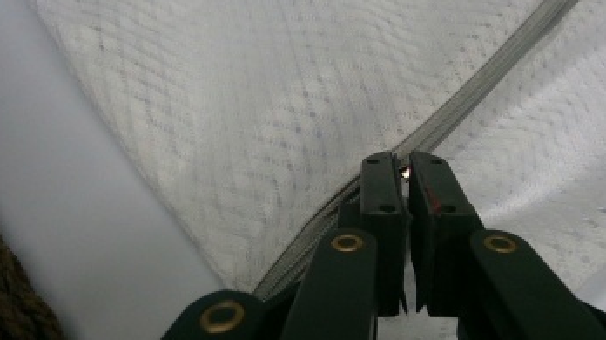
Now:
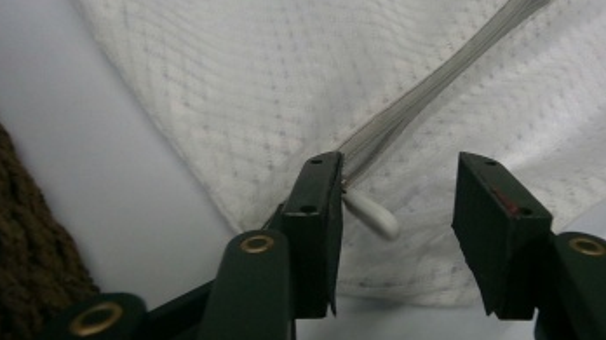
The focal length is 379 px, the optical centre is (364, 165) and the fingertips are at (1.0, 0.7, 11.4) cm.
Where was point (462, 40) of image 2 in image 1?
[471, 70]
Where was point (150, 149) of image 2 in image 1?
[137, 203]
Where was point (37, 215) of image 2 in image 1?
[13, 294]
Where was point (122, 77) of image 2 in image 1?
[101, 118]
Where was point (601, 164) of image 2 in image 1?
out of view
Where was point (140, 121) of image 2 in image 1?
[125, 169]
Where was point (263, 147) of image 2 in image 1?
[255, 197]
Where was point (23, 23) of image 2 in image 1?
out of view
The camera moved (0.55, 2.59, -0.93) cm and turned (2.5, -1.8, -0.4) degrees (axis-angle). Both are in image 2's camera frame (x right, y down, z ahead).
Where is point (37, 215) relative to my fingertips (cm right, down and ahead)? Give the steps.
In image 1: (13, 294)
Lens distortion: small
With the camera's turn undone = (13, 294) rotated by (-2.5, 1.8, 0.4) degrees = (28, 306)
Disparity in y = 306 - 215 = 91 px
Pixels from centre = 306 - 165 = 141 px
Depth = (focal length × move down - pixels from centre × move ahead) / disparity = (379 × 2.59 - 141 × (-0.93)) / 91 = (981.61 - (-131.13)) / 91 = 1112.74 / 91 = 12.2 cm
Right of the camera = (x - centre x) × depth / focal length = (37 - 364) × 12.2 / 379 = -10.5 cm
Down from the camera = (y - centre y) × depth / focal length = (215 - 165) × 12.2 / 379 = 1.6 cm
From the fingertips = (right, down, depth) - fingertips = (-10.5, 1.6, 12.2) - (1.0, 0.7, 11.4) = (-11.5, 0.9, 0.8) cm
Between the fingers? no
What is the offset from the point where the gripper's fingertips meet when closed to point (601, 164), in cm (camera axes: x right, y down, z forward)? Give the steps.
In image 1: out of view, so can't triangulate
Estimated depth ≈ 13.2 cm
Right of the camera = (x - centre x) × depth / focal length = (601 - 364) × 13.2 / 379 = 8.3 cm
Down from the camera = (y - centre y) × depth / focal length = (164 - 165) × 13.2 / 379 = 0.0 cm
From the fingertips = (right, down, depth) - fingertips = (8.3, 0.0, 13.2) - (1.0, 0.7, 11.4) = (7.3, -0.7, 1.8) cm
Between the fingers? no
